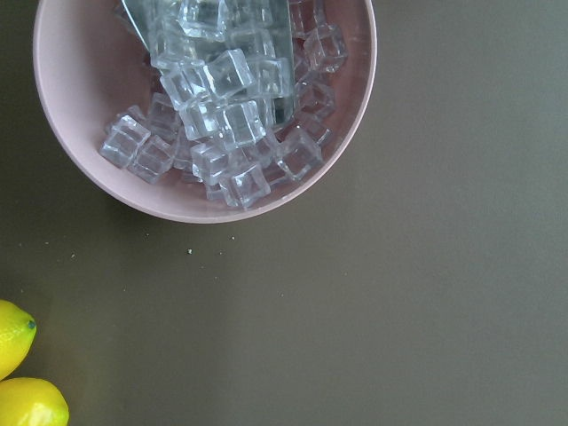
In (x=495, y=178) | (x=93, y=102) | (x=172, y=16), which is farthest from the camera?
(x=495, y=178)

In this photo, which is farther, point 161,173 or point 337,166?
point 337,166

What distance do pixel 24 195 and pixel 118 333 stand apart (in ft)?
0.46

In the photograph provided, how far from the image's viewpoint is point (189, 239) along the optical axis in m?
0.34

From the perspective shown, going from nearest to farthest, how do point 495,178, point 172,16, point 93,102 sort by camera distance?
point 172,16
point 93,102
point 495,178

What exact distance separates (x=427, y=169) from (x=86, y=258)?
29.0 centimetres

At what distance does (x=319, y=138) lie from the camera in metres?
0.27

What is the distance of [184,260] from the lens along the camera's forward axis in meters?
0.34

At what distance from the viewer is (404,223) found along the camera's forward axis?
0.33m

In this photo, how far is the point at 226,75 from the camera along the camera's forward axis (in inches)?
9.68

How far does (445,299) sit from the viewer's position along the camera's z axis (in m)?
0.33

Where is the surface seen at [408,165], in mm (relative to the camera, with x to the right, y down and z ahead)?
(100, -37, 331)

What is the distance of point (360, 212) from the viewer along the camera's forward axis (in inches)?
13.14

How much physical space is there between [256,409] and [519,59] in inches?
14.01

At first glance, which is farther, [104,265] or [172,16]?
[104,265]

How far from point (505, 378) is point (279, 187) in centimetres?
24.9

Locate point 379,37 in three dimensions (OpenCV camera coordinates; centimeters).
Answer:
(7.5, -13.9, 32.7)

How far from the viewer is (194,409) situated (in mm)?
345

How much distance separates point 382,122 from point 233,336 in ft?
0.70

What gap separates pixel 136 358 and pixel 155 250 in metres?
0.09

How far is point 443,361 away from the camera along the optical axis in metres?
0.34

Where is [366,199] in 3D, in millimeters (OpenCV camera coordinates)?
(66, -10, 333)

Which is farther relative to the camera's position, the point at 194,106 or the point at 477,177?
the point at 477,177
